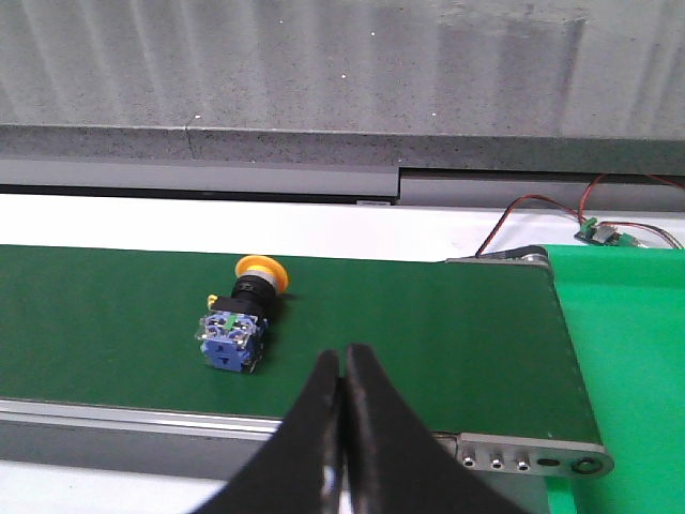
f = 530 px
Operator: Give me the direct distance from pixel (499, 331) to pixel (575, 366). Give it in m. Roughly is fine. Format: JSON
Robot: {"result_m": 0.05}
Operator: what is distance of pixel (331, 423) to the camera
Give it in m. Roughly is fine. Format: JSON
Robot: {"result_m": 0.08}
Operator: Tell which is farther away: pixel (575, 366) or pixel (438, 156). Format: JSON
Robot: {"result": "pixel (438, 156)"}
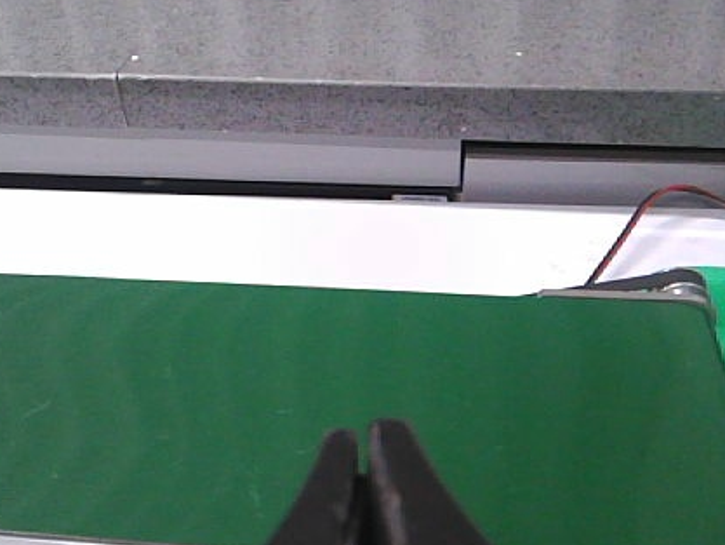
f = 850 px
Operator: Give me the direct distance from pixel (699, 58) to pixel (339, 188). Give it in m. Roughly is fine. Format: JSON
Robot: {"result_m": 0.25}
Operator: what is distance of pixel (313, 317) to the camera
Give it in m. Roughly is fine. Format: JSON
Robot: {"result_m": 0.41}
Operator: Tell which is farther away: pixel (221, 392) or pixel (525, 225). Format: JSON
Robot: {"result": "pixel (525, 225)"}
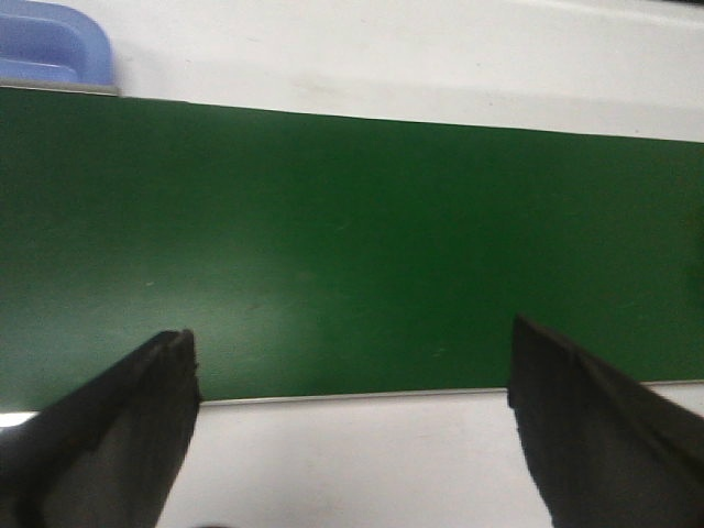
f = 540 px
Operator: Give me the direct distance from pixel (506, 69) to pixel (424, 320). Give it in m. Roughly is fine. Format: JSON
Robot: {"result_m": 0.24}
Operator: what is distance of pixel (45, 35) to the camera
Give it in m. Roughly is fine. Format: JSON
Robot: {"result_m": 0.32}
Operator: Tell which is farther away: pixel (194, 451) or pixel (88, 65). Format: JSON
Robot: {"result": "pixel (88, 65)"}
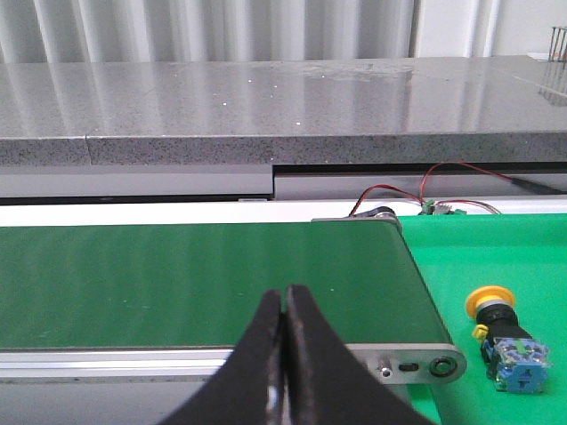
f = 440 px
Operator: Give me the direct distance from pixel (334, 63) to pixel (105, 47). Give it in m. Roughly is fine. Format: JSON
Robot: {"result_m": 0.52}
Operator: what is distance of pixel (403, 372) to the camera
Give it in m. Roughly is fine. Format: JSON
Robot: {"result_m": 0.27}
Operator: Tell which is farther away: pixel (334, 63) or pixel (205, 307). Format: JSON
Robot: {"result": "pixel (334, 63)"}
